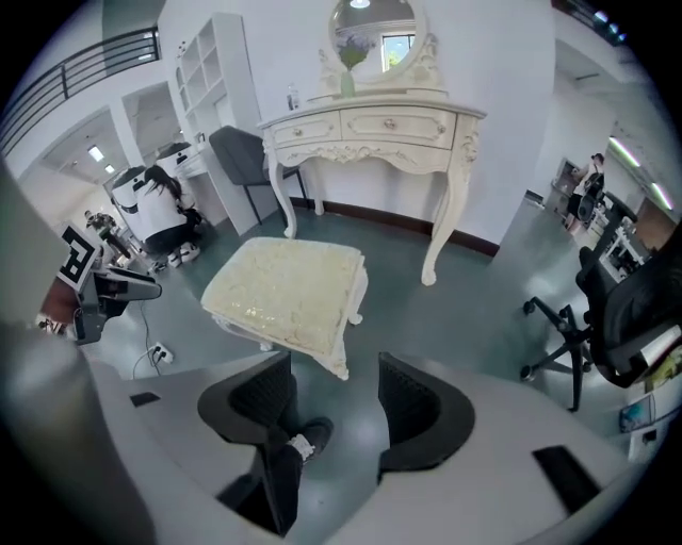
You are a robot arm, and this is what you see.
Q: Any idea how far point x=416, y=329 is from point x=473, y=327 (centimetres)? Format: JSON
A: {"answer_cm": 29.0}
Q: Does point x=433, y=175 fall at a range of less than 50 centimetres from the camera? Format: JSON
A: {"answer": false}
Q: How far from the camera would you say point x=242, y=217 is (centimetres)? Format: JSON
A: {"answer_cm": 125.6}
